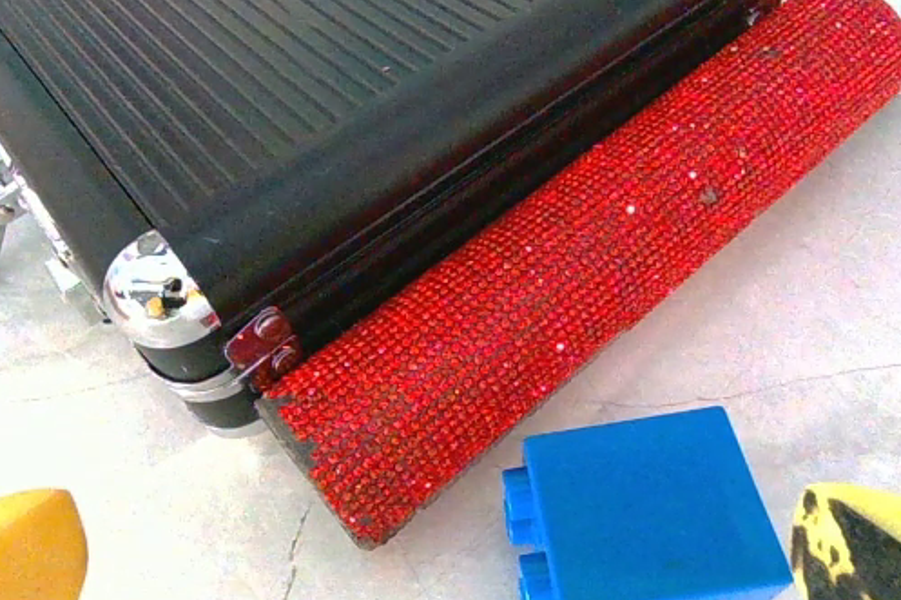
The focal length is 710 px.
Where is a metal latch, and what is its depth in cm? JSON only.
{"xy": [265, 352], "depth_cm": 14.1}
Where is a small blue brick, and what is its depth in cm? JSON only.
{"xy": [640, 515], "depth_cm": 12.2}
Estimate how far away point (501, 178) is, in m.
0.16
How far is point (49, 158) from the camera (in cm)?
14.8
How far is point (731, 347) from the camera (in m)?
0.17
